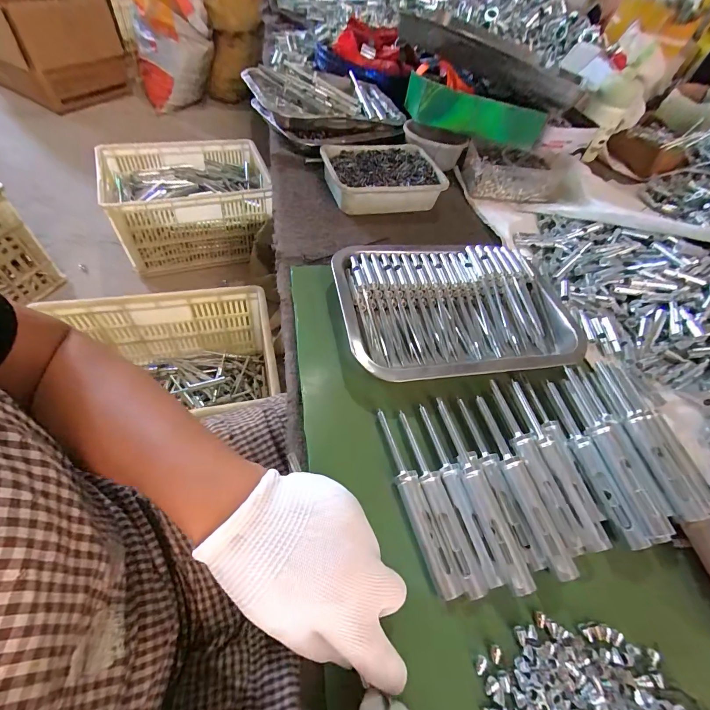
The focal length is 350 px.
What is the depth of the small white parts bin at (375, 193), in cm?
53.9
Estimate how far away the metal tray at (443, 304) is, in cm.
39.5
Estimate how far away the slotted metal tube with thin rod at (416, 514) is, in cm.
28.2
